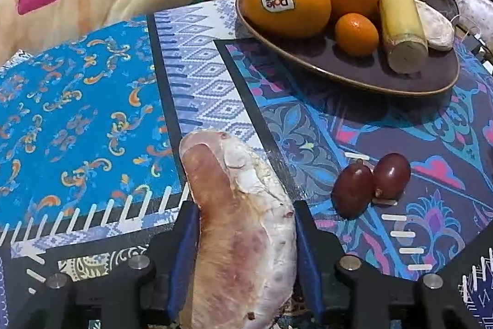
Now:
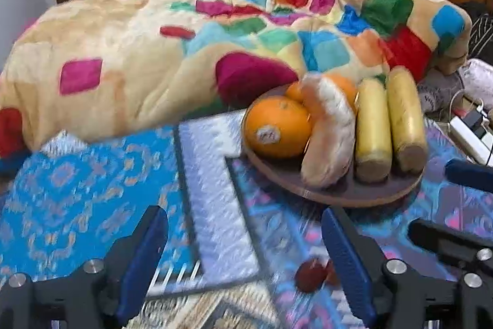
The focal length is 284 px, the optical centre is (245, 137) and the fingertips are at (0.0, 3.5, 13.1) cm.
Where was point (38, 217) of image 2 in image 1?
out of view
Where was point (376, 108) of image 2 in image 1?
out of view
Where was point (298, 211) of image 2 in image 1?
[321, 106]
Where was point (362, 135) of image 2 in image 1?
[389, 15]
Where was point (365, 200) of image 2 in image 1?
[402, 90]
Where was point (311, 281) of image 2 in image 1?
[355, 198]
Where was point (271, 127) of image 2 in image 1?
out of view
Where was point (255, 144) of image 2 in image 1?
[258, 19]
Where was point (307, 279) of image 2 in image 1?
[349, 195]
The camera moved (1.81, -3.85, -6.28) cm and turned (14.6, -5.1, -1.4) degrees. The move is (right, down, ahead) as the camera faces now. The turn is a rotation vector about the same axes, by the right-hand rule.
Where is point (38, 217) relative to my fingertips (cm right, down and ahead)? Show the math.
In image 1: out of view, so can't triangulate
Estimated depth ~ 21.1 cm
Right of the camera ~ -20.1 cm
Down from the camera ~ 7.8 cm
From the fingertips = (right, down, depth) - fingertips = (-20.1, 7.8, 21.1) - (0.0, 3.5, 13.1) = (-20.1, 4.3, 8.0) cm
Between the fingers? no
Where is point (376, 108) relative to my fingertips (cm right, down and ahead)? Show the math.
In image 1: out of view, so can't triangulate
Estimated depth ~ 25.8 cm
Right of the camera ~ 12.9 cm
Down from the camera ~ -2.8 cm
From the fingertips = (right, down, depth) - fingertips = (12.9, -2.8, 25.8) - (0.0, 3.5, 13.1) = (12.9, -6.3, 12.7) cm
Between the fingers? no
